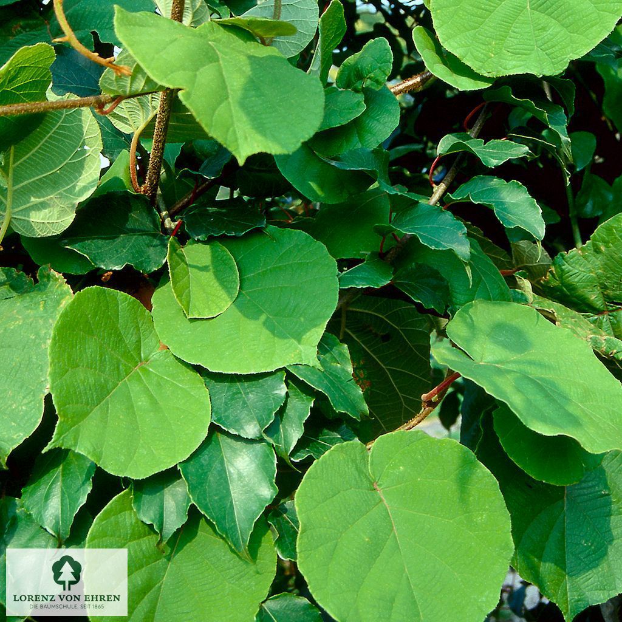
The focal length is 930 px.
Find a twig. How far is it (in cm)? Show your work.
Position in the image: (428, 403)
Edge pixels: (367, 447), (459, 374)
Apparent span = sqrt((459 - 367)**2 + (447 - 374)**2) = 117 px
Actual span ~ 7.8 cm
Distance = focal length * actual span / apparent span = 930 * 7.8 / 117 = 62.0 cm
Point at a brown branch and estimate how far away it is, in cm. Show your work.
Position in the image: (412, 83)
Edge pixels: (390, 92), (432, 75)
Apparent span = sqrt((432 - 390)**2 + (92 - 75)**2) = 45 px
Actual span ~ 3.2 cm
Distance = focal length * actual span / apparent span = 930 * 3.2 / 45 = 66.1 cm
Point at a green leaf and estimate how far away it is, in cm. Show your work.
Position in the image: (227, 84)
Edge pixels: (115, 17), (313, 132)
Apparent span = sqrt((313 - 115)**2 + (132 - 17)**2) = 229 px
Actual span ~ 11.6 cm
Distance = focal length * actual span / apparent span = 930 * 11.6 / 229 = 47.1 cm
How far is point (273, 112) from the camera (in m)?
0.473
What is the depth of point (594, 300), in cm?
70.2
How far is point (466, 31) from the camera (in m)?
0.626
